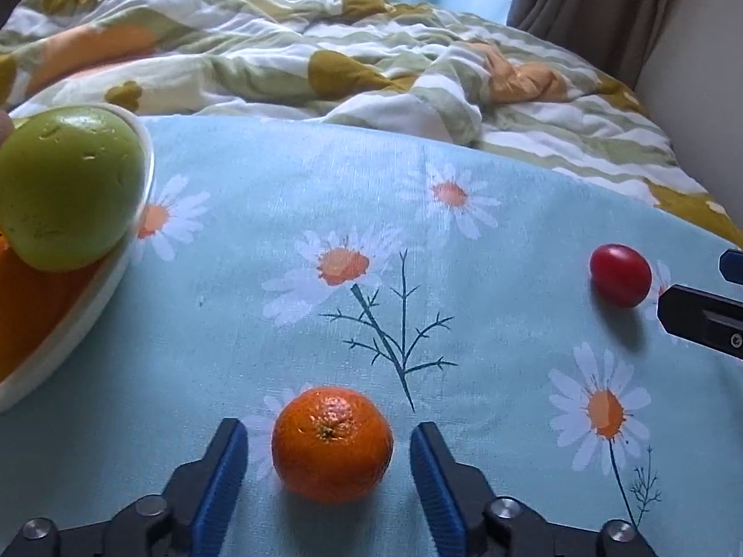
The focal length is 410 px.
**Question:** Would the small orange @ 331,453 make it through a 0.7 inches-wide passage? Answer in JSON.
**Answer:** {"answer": false}

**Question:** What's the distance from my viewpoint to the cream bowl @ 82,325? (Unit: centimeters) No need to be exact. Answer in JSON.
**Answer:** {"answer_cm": 12}

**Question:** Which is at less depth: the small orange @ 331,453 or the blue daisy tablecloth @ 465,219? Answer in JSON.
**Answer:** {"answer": "small orange"}

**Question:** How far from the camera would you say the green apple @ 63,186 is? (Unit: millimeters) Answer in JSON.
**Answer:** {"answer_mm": 90}

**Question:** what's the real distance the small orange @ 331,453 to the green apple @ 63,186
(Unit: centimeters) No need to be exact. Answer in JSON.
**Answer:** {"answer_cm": 11}

